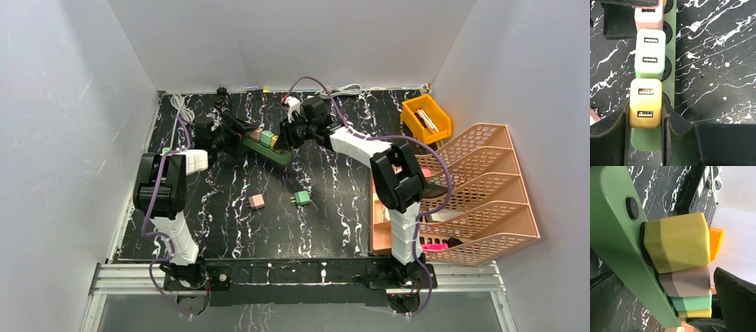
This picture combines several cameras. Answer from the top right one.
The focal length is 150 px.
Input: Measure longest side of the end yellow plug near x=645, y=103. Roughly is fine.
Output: It comes to about 0.04 m.
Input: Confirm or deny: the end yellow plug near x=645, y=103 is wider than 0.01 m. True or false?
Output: True
